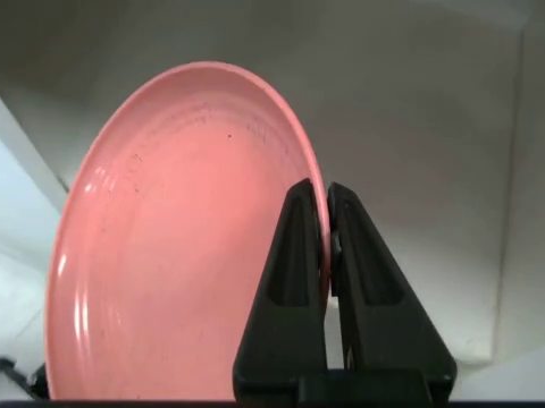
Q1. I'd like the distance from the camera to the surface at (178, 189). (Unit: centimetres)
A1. Roughly 17.0 cm.

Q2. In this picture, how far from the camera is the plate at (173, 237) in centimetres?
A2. Maybe 17.1 cm.

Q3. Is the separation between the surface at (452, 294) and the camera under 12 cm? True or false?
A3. false

